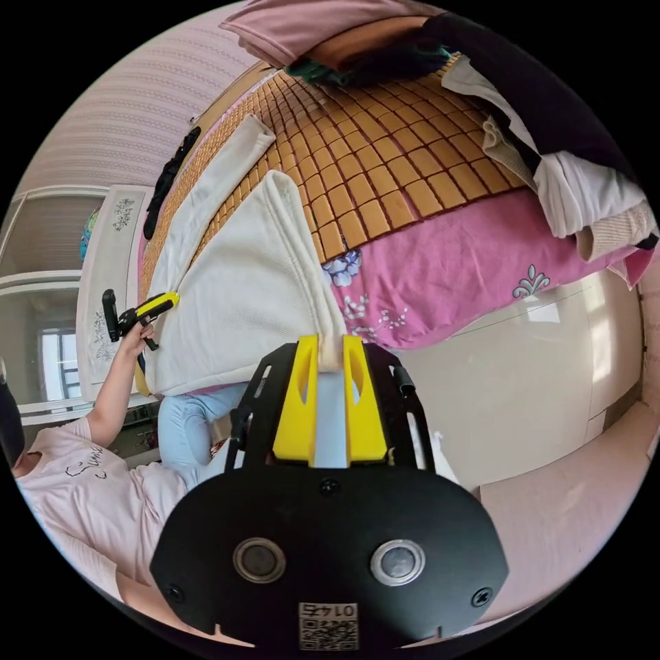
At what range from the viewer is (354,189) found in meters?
0.147

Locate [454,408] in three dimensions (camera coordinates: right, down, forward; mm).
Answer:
(384, 221, 510)

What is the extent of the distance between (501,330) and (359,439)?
0.599m

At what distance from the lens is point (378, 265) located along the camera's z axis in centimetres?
14.6

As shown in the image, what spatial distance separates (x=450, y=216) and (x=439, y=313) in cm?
7.8

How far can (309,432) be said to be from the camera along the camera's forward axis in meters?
0.065

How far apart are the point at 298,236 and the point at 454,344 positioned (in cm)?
53.6

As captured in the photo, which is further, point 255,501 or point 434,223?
point 434,223

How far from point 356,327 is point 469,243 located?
0.385 ft

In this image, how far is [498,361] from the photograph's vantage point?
433 millimetres

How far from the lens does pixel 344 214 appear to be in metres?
0.154

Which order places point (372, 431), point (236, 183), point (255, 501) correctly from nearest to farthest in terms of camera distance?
point (255, 501), point (372, 431), point (236, 183)

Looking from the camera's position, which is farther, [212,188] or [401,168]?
[212,188]

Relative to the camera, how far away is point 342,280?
0.540 ft

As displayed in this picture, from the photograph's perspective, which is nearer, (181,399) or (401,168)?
(401,168)

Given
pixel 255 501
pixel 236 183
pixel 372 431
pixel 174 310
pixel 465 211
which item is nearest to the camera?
pixel 255 501

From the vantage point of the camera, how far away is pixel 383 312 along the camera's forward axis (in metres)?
0.159

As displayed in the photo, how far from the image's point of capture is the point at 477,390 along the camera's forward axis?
47.0 cm

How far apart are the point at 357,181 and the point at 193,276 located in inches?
12.23

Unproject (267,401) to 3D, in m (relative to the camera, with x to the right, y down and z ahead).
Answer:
(-0.026, 0.027, 0.075)

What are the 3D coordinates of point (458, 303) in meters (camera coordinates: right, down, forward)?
(0.102, -0.027, 0.134)

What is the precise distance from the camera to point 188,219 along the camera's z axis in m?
0.331

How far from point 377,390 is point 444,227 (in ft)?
0.421
